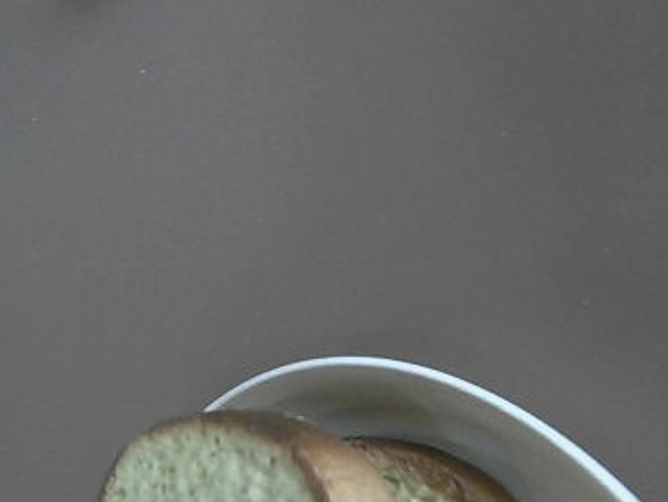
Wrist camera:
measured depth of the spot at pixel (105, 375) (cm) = 32
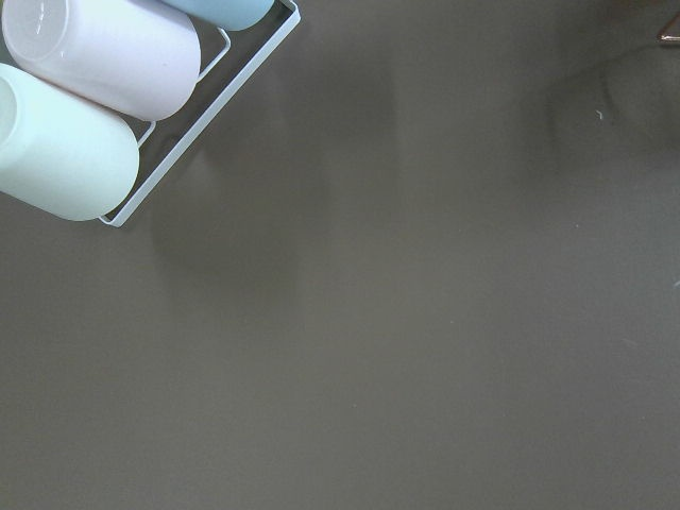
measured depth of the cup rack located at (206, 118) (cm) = 39
